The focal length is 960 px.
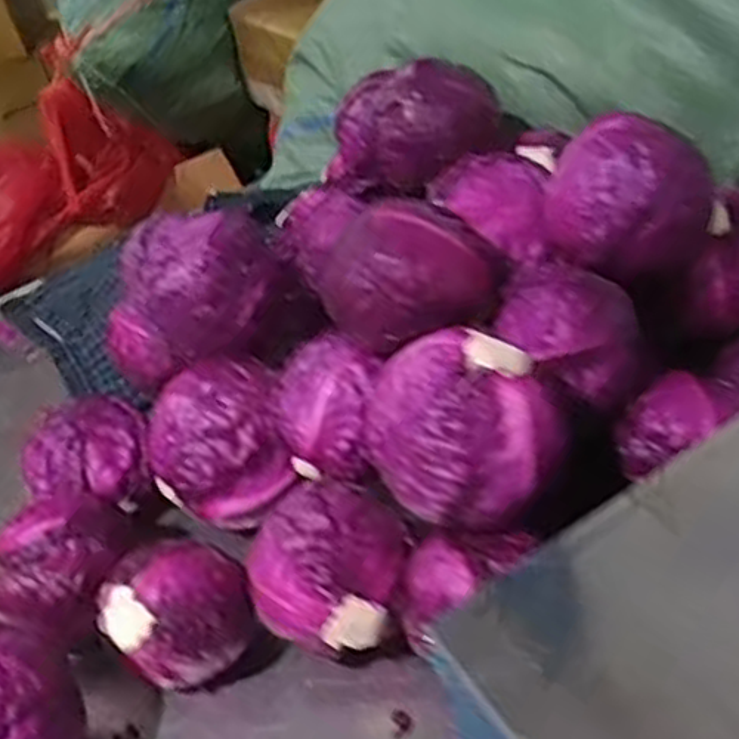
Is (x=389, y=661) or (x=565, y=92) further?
(x=565, y=92)

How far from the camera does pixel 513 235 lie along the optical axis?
72.5 centimetres

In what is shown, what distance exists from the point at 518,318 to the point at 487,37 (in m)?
0.371

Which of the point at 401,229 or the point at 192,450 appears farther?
the point at 192,450

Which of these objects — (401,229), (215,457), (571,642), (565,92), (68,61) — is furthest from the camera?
(68,61)

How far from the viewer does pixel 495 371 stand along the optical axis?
0.574 meters

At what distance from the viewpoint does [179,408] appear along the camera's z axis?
76.7 cm

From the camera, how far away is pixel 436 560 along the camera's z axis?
0.610 m

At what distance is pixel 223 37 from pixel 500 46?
1.053 m

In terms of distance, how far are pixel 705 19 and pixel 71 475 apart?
65.0cm

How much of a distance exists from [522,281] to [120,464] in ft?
1.211

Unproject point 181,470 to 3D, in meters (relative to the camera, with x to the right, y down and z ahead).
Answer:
(-0.143, 0.077, 0.756)

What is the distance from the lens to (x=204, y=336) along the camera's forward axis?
0.783 meters

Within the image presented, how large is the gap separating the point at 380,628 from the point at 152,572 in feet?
0.518

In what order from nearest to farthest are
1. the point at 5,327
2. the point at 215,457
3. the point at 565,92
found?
1. the point at 215,457
2. the point at 565,92
3. the point at 5,327

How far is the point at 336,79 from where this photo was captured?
108.8cm

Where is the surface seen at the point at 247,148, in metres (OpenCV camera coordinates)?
(-0.243, -0.447, 1.944)

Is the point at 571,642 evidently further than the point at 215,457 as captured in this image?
No

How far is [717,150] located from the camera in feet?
2.651

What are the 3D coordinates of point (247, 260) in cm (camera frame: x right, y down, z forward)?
(-9.6, -8.8, 77.7)

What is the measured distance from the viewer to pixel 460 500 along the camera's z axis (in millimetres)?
578

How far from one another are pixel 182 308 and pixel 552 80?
0.389 meters

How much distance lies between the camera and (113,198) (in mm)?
1866
